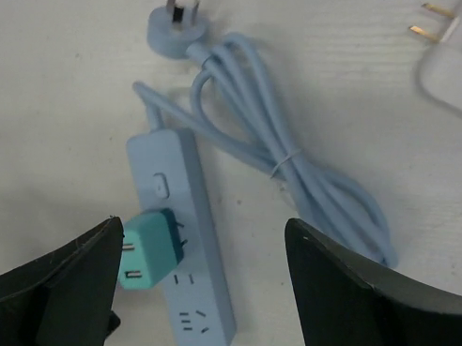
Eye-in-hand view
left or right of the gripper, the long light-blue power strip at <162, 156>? left
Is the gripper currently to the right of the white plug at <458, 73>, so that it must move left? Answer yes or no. no
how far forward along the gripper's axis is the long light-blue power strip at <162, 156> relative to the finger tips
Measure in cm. 9.5 centimeters
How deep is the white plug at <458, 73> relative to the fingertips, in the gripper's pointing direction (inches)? 3.3 inches
